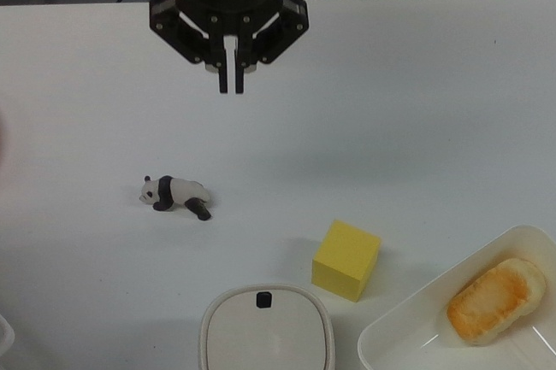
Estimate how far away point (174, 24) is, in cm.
61.8
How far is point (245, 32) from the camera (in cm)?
62.2
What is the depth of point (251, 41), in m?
0.632
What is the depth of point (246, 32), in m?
0.622
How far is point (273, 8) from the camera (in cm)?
60.8
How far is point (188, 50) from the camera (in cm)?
64.3
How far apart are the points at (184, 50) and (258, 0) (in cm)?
9.9
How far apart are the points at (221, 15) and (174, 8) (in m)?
0.037
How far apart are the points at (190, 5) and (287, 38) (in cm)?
8.6
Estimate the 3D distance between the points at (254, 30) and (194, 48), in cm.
5.5
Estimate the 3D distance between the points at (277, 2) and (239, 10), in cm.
4.5
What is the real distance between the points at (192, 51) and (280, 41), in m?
0.076
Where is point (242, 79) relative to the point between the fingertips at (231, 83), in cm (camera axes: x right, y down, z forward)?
1.2, 0.2, -2.0
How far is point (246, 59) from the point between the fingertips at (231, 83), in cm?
5.1
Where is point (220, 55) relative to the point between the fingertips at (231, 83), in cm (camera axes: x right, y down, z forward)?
-0.3, -1.0, -5.4
